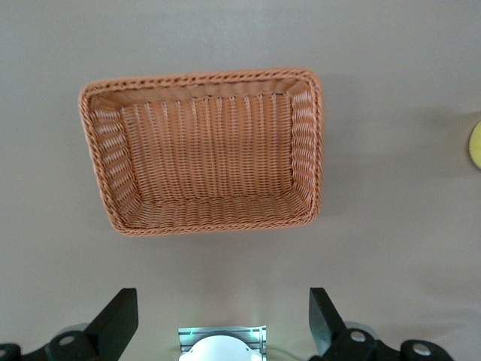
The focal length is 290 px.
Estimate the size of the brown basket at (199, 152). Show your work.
Actual span: about 34.3 cm
Edges: (92, 158), (321, 145)
Span in pixels = sqrt((321 - 92)^2 + (158 - 145)^2) = 229 px
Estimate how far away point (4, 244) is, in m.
0.546
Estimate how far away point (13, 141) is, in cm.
47.8
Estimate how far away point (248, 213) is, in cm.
49.3
